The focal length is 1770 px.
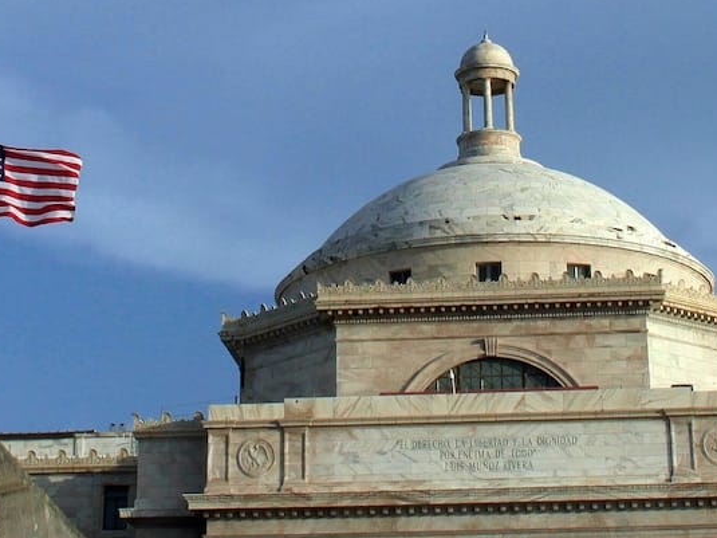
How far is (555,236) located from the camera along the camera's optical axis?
5711 cm

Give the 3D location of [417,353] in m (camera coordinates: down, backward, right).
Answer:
(2.51, -53.18, 1.79)

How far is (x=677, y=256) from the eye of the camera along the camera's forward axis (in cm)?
5965

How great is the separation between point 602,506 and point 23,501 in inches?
1637

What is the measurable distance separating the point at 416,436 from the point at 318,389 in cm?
601

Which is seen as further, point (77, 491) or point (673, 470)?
point (77, 491)

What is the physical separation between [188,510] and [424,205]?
14.6 meters

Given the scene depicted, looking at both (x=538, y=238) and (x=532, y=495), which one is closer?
(x=532, y=495)

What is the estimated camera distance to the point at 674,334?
53.7m

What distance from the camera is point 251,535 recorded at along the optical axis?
1914 inches

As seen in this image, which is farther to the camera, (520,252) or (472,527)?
(520,252)

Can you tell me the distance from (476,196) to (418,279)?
398cm

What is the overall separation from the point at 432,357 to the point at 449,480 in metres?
5.41

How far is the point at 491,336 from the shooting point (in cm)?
5318

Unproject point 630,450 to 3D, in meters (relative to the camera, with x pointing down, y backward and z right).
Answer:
(4.92, -48.23, 7.42)

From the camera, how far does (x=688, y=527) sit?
1870 inches

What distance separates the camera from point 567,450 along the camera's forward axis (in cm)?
4853

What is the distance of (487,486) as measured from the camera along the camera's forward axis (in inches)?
1901

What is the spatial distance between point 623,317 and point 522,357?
3.27 metres

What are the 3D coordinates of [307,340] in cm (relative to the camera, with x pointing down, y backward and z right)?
(218, -5527, -154)

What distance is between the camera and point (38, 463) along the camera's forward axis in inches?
2285
